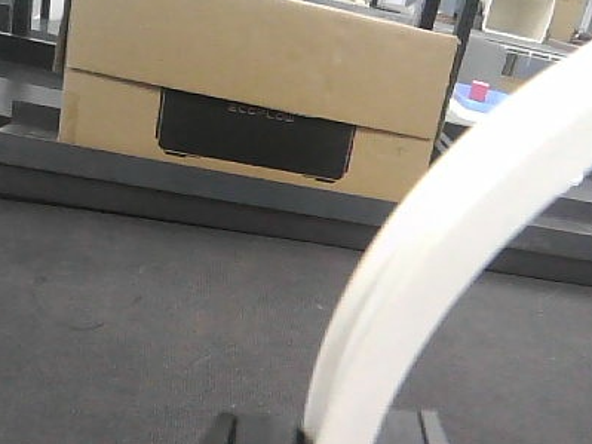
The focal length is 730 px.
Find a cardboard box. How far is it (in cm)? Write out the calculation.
Pixel: (196, 73)
Edges: (67, 46), (439, 126)
Size in the image = √((439 - 67)² + (126 - 46)²) = 381 px
Physical size ≈ 45.4 cm
Depth = focal length × physical size / size in the image = 730 × 45.4 / 381 = 87.0 cm
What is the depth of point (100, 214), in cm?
89.8
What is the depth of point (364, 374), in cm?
8.7
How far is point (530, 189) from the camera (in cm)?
8.3
